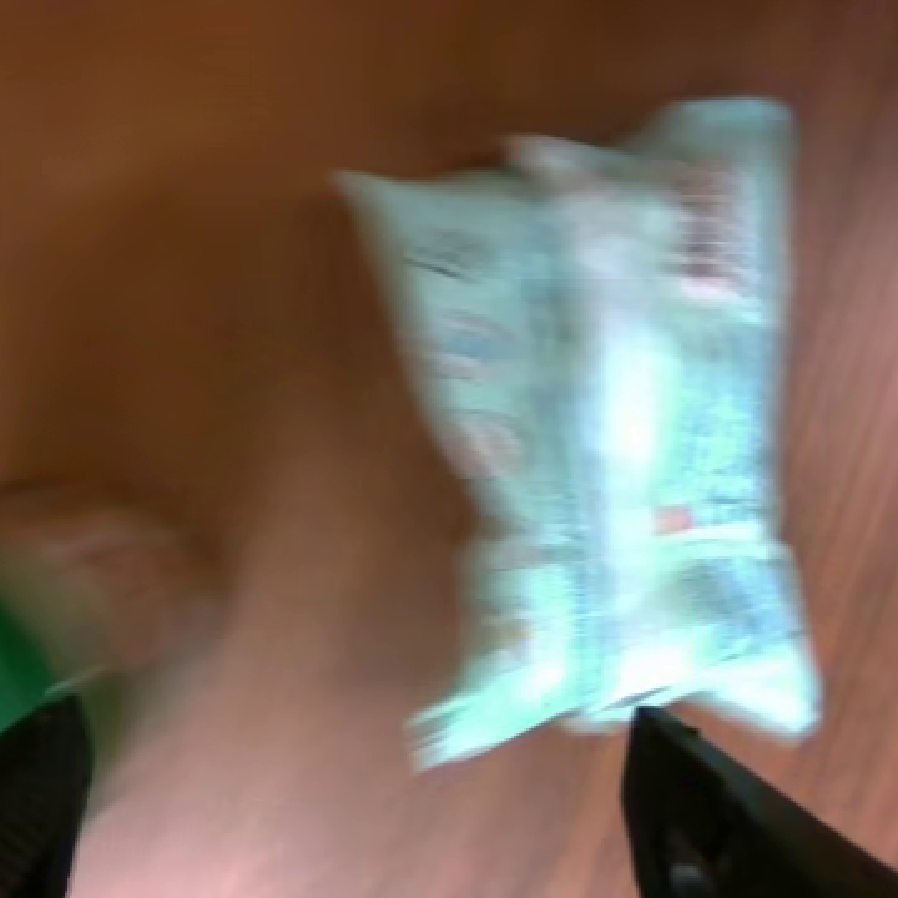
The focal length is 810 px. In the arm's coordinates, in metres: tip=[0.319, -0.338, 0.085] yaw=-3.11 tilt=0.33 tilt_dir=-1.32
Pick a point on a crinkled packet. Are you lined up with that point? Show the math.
Crinkled packet: pixel (669, 208)
Where the gripper would land: (387, 546)
Offset right in the image ≈ 0.053 m
Offset up in the image ≈ 0.073 m
Image right, in the arm's axes = (cos(yaw), sin(yaw)) = (cos(-3.11), sin(-3.11)) = (-1.000, -0.032)
Image up, in the arm's axes = (-sin(yaw), cos(yaw)) = (0.032, -1.000)
Move = offset right × image right + offset up × image up = 0.053 × (-1.000, -0.032) + 0.073 × (0.032, -1.000) = (-0.051, -0.075) m
Goal = tip + move = (0.319, -0.338) + (-0.051, -0.075) = (0.268, -0.413) m
Length of the move = √((-0.051)² + (-0.075)²) = 0.091 m
Lined up (within 0.02 m)? 0.091 ≥ 0.02, so no
